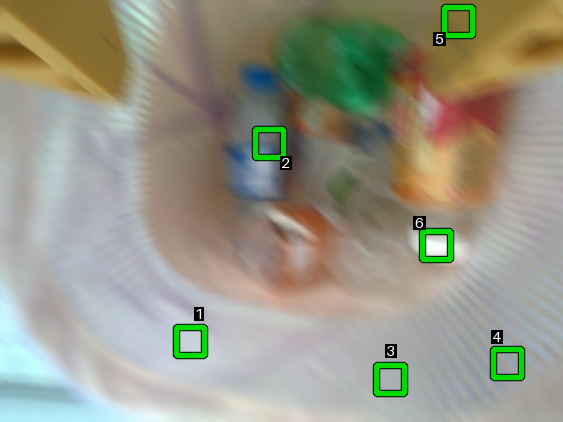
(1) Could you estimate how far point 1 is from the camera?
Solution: 0.176 m
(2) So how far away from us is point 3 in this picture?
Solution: 0.165 m
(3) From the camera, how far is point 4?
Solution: 0.149 m
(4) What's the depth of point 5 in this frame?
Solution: 0.079 m
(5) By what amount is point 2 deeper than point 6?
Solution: 0.082 m
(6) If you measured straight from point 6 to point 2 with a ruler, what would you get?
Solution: 0.159 m
